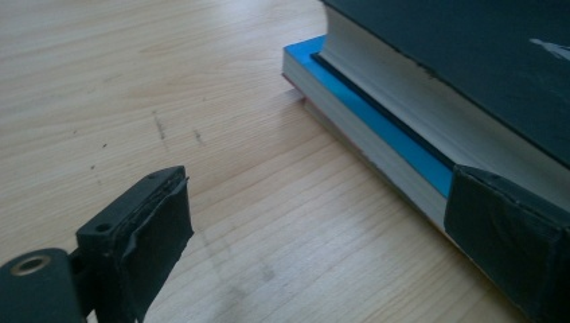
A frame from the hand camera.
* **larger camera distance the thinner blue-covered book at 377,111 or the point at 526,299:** thinner blue-covered book at 377,111
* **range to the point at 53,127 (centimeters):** 20
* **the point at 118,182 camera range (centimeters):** 17
